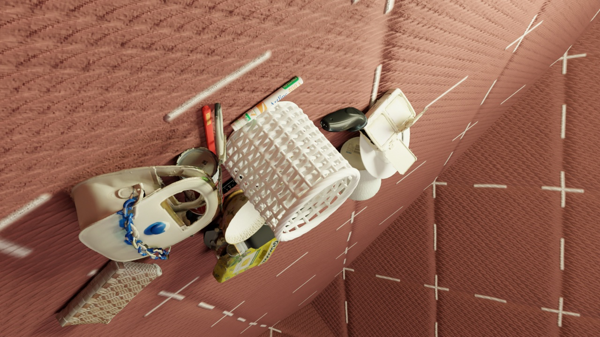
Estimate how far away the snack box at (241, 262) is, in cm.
112.1
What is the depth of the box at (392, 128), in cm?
104.5
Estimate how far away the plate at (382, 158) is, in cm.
111.8
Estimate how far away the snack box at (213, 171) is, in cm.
74.6
